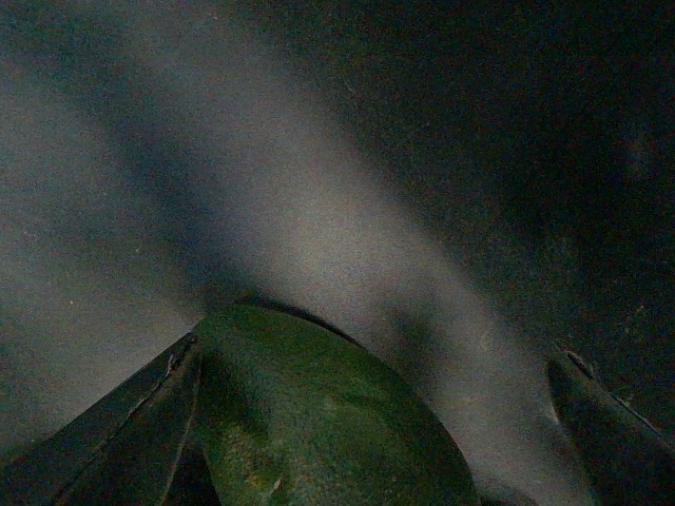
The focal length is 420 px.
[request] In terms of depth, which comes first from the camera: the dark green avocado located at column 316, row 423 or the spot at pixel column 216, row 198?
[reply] The dark green avocado located at column 316, row 423.
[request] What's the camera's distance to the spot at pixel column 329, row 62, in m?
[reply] Approximately 0.114m.
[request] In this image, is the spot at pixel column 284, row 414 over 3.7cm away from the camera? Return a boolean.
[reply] True
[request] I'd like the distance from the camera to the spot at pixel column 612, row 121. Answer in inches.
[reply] Approximately 4.9in.
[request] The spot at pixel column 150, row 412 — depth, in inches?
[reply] Approximately 3.0in.
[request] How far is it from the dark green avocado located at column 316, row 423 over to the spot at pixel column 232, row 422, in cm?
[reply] Approximately 2.0cm.
